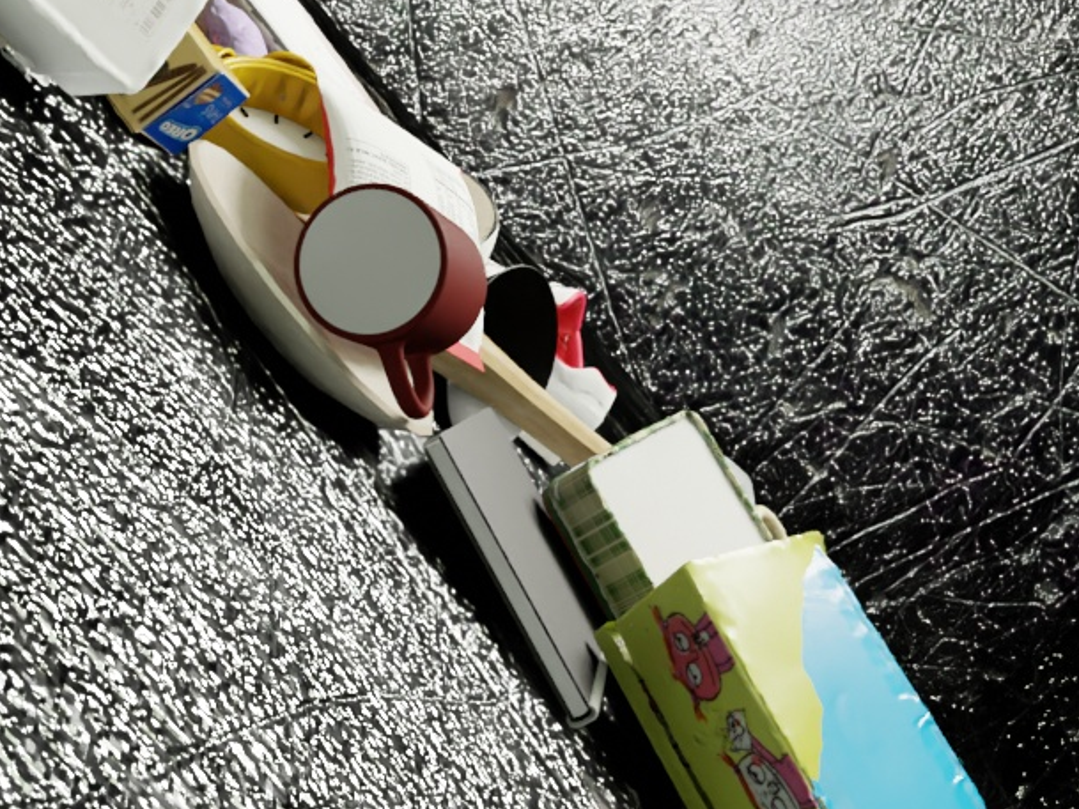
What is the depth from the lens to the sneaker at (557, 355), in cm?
133.0
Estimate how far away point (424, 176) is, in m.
0.88
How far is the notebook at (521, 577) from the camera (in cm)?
85.5
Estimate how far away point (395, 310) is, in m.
0.73
